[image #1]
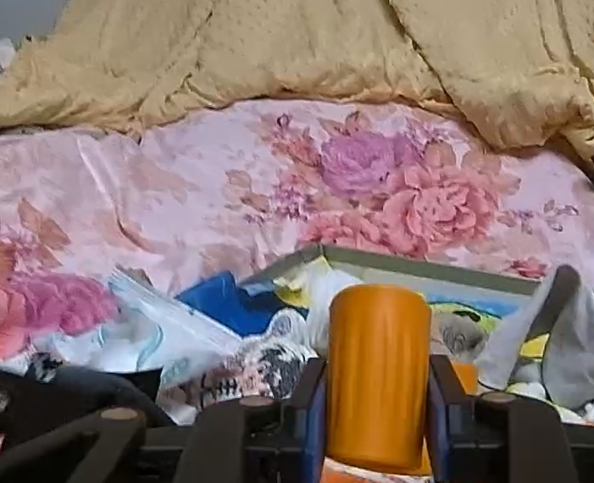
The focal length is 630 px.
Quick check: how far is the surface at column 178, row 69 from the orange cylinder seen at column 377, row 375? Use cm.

88.4

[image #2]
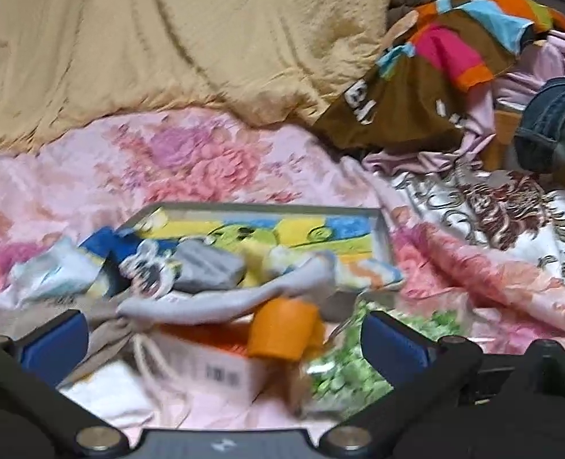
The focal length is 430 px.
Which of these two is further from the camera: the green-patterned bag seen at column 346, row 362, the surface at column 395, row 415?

green-patterned bag seen at column 346, row 362

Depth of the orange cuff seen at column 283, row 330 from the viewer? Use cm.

28.9

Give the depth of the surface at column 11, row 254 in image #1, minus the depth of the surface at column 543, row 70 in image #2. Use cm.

-23.1

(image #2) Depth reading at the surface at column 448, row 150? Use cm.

69.7

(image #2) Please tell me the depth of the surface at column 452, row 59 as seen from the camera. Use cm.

68.6

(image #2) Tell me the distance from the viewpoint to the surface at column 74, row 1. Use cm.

100.4

